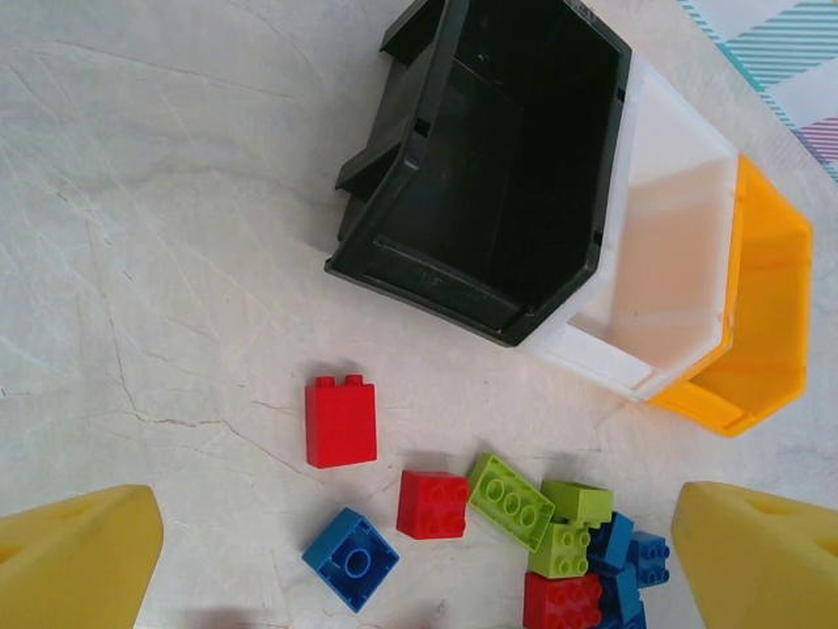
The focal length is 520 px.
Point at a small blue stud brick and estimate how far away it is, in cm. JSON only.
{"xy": [350, 556], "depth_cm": 24.5}
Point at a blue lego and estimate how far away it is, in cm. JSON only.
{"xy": [647, 549], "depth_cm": 35.7}
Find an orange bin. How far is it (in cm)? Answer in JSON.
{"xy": [740, 385], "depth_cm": 40.8}
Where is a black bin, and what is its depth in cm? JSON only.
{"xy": [478, 182], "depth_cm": 32.4}
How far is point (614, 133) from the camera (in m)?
0.280
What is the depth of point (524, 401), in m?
0.334
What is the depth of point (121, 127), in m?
0.222
